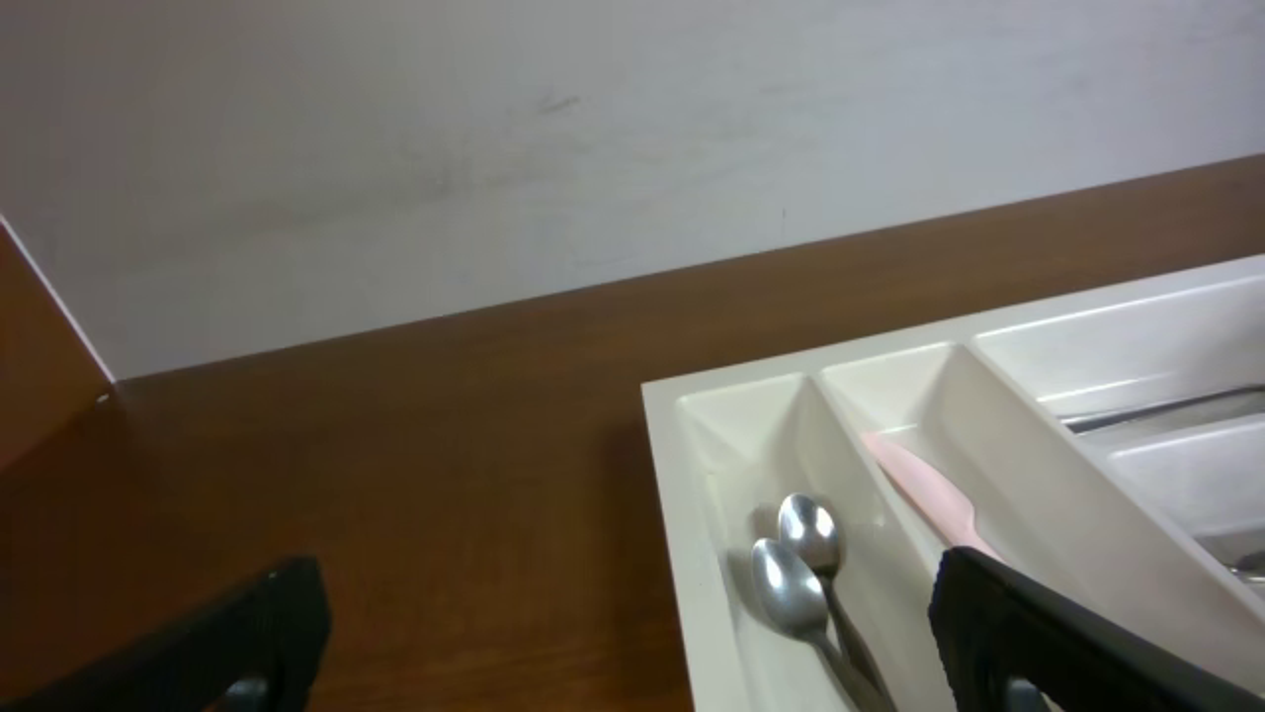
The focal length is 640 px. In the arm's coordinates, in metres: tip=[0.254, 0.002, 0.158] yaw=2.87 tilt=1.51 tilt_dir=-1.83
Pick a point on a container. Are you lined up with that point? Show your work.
Container: pixel (688, 475)
Where the gripper would land, going straight down: below the image
Error right in the image ≈ 0.002 m
Error up in the image ≈ 0.164 m
Image right, in the arm's axes = (cos(yaw), sin(yaw)) = (cos(2.87), sin(2.87)) = (-0.963, 0.268)
Image up, in the arm's axes = (-sin(yaw), cos(yaw)) = (-0.268, -0.963)
Move = error right · image right + error up · image up = 0.002 · (-0.963, 0.268) + 0.164 · (-0.268, -0.963) = (-0.046, -0.157) m
New position = tip + move = (0.254, 0.002) + (-0.046, -0.157) = (0.208, -0.155) m
Distance to move = √((-0.046)² + (-0.157)²) = 0.164 m
Lined up (within 0.02 m)? 0.164 ≥ 0.02, so no
